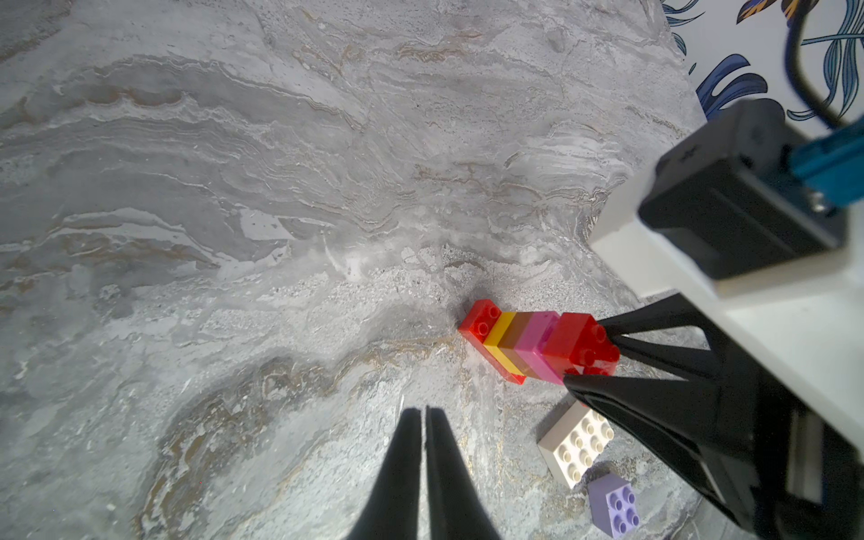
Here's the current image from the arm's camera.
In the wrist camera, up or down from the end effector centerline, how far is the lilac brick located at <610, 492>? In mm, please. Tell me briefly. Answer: Approximately 197mm down.
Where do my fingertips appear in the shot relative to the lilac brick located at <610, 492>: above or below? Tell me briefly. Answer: In the shot, the fingertips are above the lilac brick located at <610, 492>.
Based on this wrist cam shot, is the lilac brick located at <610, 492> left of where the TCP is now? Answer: No.
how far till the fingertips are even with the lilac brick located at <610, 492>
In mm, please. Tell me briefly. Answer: 82mm more.
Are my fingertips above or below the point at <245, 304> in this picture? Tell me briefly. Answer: The fingertips appear below the point at <245, 304> in the picture.
